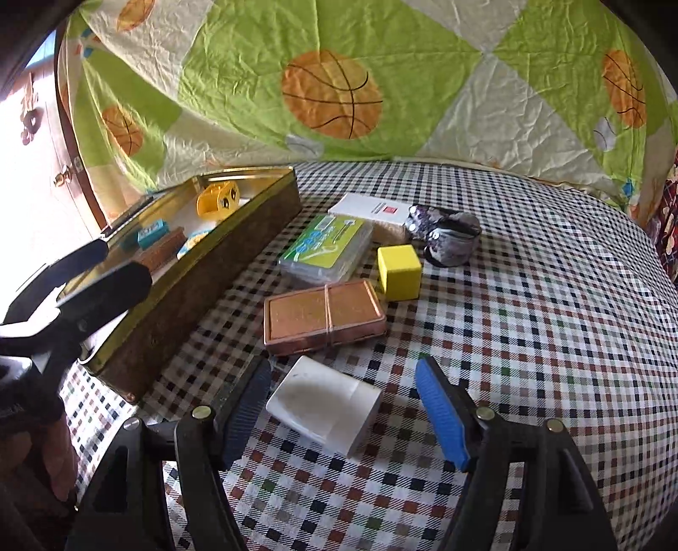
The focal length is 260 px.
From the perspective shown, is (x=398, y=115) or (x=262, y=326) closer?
(x=262, y=326)

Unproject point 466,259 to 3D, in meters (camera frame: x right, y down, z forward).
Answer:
(0.103, -0.027, 0.197)

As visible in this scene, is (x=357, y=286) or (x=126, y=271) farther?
(x=357, y=286)

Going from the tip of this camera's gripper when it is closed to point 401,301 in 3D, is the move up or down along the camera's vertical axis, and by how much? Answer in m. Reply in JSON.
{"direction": "up", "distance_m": 0.030}

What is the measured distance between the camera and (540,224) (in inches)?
9.55

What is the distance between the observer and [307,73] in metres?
0.288

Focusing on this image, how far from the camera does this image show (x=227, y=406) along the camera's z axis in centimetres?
7.5

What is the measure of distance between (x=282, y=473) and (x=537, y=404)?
0.148 meters

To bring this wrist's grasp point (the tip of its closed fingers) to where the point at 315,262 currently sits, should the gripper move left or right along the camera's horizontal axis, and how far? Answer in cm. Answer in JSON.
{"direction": "left", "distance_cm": 2.0}

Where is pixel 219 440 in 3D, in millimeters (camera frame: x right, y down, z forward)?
(-36, 43, 61)

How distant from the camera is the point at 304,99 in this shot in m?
0.322

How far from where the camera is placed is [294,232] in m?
0.265

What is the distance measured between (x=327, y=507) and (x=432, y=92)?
456 millimetres

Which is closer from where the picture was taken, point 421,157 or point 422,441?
point 422,441

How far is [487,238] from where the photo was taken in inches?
8.85

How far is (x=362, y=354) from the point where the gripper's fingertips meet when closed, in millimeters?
28

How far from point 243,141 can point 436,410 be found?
51.4cm

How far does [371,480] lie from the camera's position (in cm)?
10.1

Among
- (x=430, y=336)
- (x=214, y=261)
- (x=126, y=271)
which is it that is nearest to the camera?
(x=126, y=271)

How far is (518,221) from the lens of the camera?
249 millimetres

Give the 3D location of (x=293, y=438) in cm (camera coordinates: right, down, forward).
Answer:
(-2.6, 7.7, 12.0)

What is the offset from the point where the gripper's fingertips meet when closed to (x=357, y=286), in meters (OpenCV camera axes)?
(0.009, -0.040, 0.044)

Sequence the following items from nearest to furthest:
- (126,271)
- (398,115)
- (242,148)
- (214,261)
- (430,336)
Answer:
(126,271), (430,336), (214,261), (398,115), (242,148)

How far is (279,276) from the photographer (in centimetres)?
21.4

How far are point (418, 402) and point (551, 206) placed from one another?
34.4cm

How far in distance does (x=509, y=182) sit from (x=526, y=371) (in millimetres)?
328

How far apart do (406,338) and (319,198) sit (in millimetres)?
231
